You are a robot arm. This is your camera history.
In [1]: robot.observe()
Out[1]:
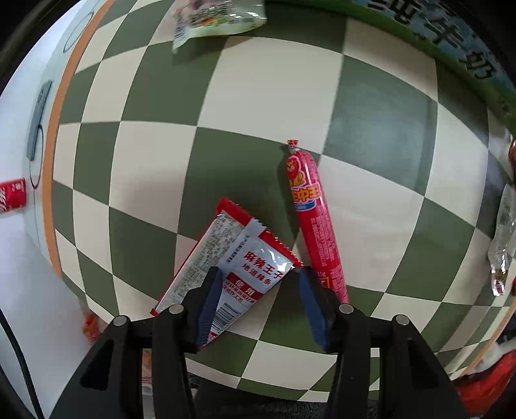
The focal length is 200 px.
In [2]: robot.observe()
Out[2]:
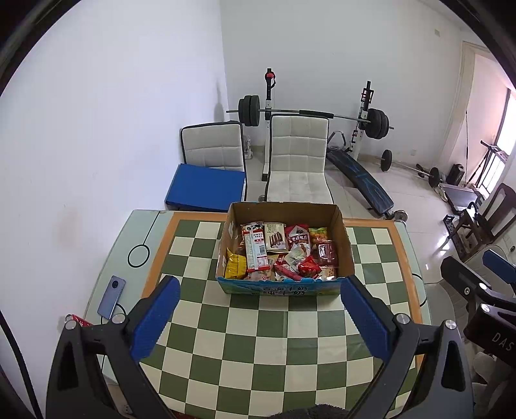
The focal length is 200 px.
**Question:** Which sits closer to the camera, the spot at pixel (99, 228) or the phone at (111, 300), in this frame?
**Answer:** the phone at (111, 300)

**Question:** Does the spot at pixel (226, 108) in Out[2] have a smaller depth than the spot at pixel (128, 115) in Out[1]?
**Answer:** nope

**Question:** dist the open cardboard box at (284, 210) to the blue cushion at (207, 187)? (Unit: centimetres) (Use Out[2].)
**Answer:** 63.7 cm

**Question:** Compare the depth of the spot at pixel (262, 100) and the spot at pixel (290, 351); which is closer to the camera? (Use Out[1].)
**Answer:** the spot at pixel (262, 100)

